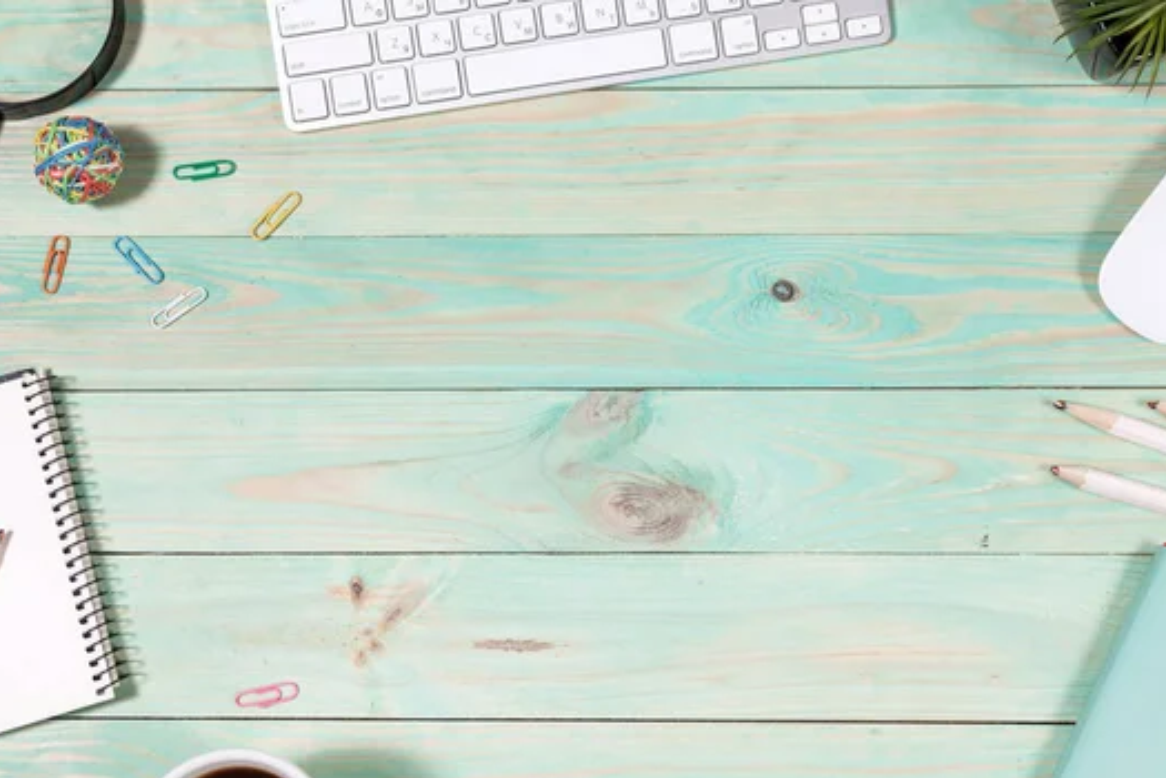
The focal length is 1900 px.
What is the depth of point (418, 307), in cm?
89.5
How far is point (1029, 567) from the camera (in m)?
0.88
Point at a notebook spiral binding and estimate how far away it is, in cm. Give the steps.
Pixel: (74, 532)
Edges: (34, 372), (112, 687)
Size in pixels = √((112 − 34)² + (687 − 372)²) = 325 px
Physical size ≈ 14.9 cm
Depth = focal length × physical size ÷ size in pixels = 1900 × 14.9 ÷ 325 = 87.1 cm
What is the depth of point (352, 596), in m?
0.88
